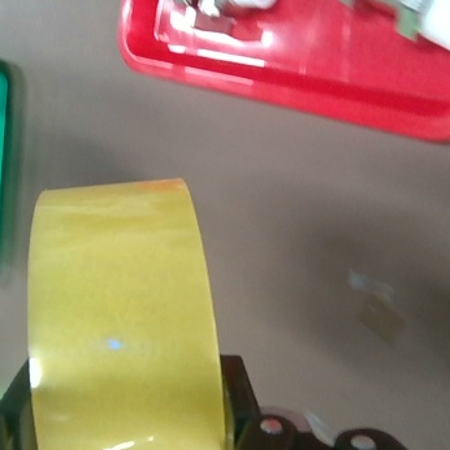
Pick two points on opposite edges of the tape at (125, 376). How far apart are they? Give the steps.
Physical span ≈ 4.9 cm
Edges: (30, 356), (216, 339)
Apparent span = √((216 − 30)² + (356 − 339)²) = 187 px
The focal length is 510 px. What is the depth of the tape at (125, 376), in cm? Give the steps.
Depth = focal length × physical span ÷ apparent span = 510 × 4.9 ÷ 187 = 13.4 cm
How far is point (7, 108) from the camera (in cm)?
70.5
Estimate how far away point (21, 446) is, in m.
0.131
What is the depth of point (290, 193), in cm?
40.6
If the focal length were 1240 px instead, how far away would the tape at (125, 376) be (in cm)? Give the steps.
Depth = focal length × physical span ÷ apparent span = 1240 × 4.9 ÷ 187 = 32.5 cm
